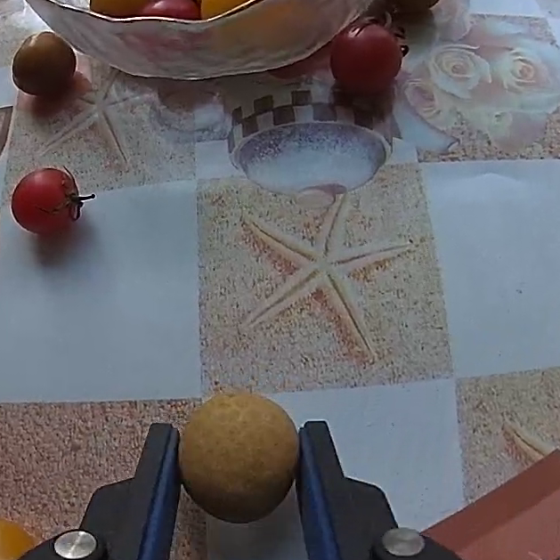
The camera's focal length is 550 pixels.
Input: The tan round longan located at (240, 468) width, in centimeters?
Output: Approx. 2.5 cm
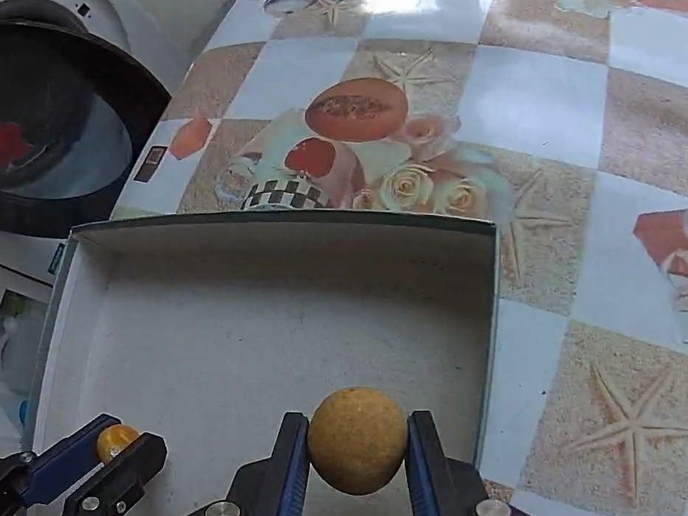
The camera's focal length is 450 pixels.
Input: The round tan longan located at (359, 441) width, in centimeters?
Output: Approx. 2.5 cm
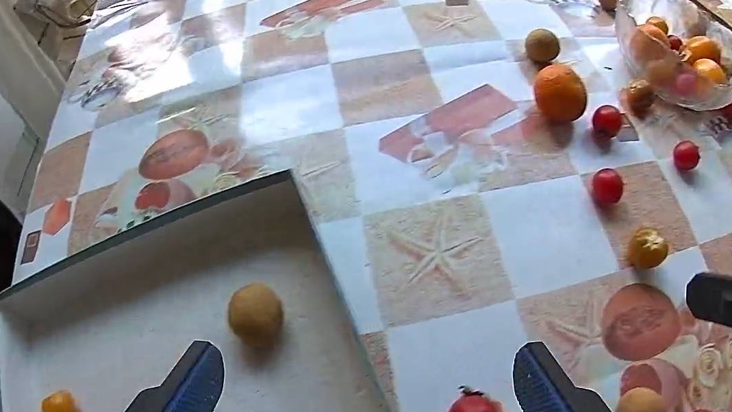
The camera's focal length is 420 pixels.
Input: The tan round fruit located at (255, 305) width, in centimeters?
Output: Approx. 2.6 cm
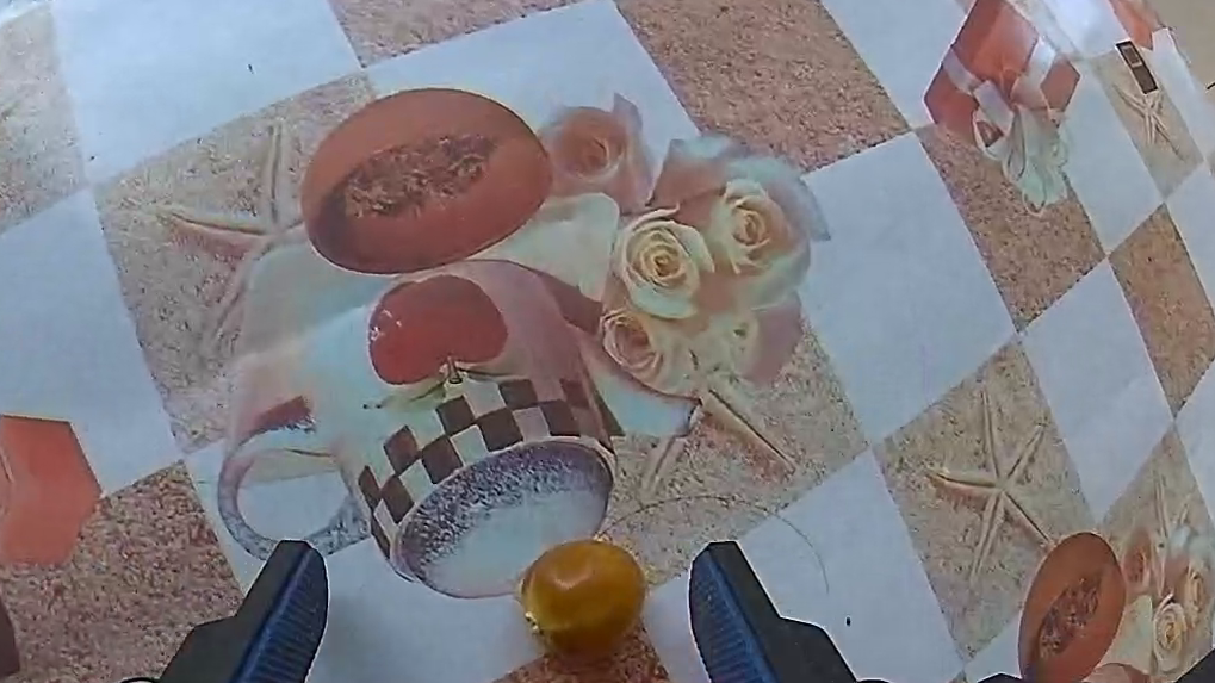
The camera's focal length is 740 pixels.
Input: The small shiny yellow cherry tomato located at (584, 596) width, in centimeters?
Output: Approx. 2.1 cm
